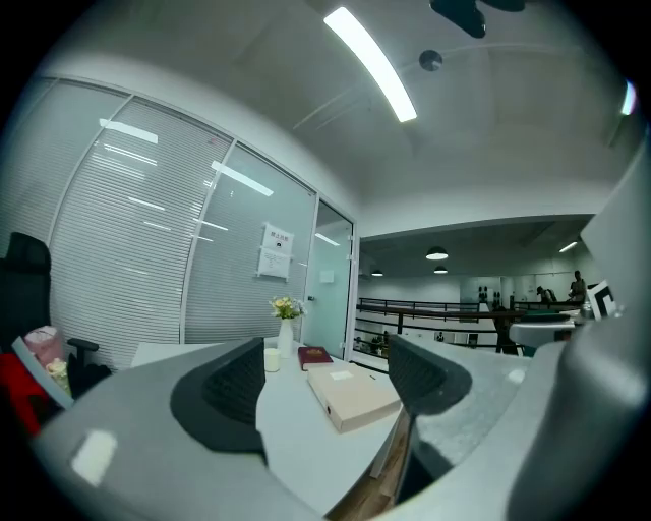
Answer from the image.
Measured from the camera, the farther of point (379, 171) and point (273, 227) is point (379, 171).
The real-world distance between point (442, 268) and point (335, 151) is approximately 5.4 meters.
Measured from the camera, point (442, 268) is 4.9 meters away.
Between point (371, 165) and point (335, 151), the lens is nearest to point (335, 151).
